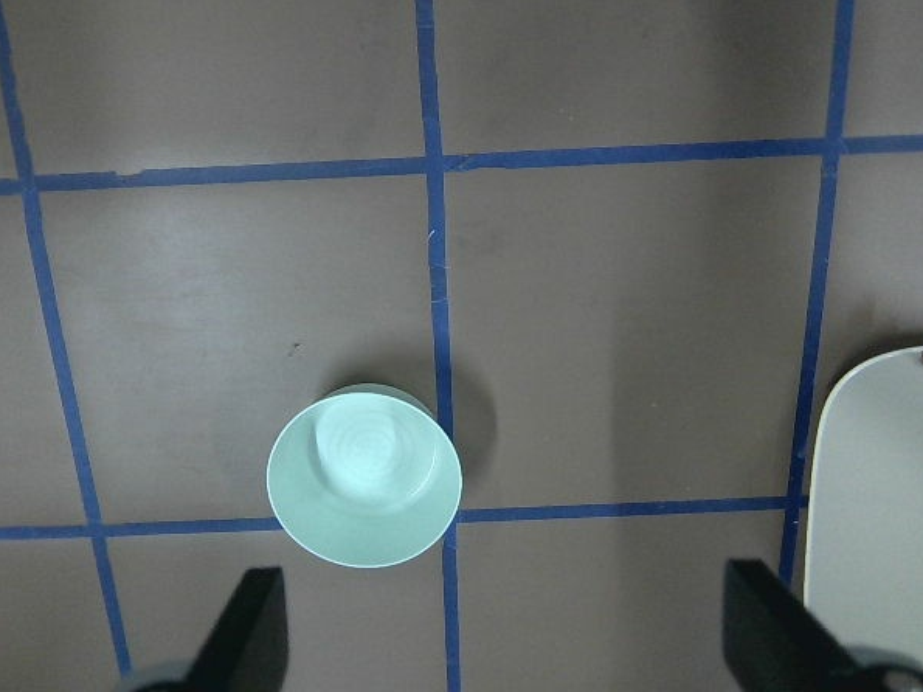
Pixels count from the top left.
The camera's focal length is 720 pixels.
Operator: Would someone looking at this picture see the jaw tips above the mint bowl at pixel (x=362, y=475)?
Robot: no
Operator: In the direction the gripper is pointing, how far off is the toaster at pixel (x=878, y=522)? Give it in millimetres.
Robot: 322
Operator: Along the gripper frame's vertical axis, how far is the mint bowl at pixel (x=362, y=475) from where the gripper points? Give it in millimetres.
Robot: 84 down
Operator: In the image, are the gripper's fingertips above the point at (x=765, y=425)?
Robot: no
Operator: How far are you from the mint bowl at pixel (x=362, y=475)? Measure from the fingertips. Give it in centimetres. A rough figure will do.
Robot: 34
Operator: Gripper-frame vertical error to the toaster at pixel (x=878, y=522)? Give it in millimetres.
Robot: 117 down
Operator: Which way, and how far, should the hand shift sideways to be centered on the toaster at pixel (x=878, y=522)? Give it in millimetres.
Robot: 283 right
